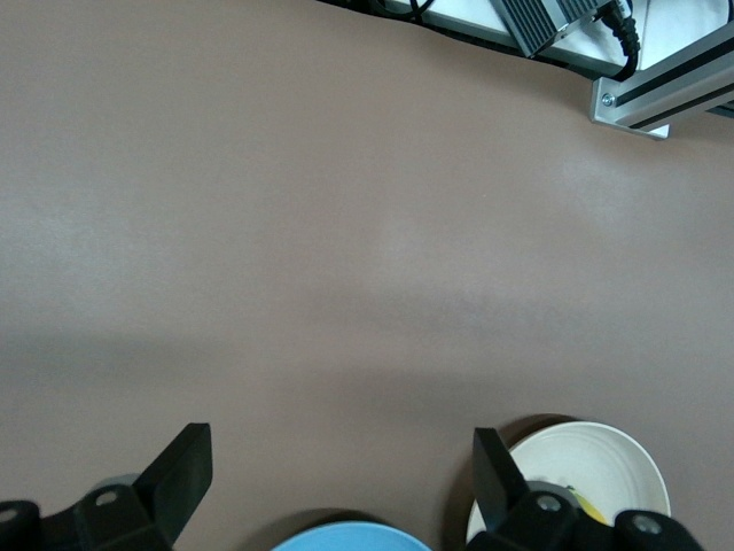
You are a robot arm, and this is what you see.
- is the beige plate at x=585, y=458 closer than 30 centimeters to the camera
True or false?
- False.
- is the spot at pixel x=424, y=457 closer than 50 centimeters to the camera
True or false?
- True.
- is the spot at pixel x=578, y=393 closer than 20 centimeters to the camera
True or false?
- False.
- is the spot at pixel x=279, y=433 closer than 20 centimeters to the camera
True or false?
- False.
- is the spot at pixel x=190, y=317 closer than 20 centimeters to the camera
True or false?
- False.
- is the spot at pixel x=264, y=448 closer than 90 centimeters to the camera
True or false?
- True.
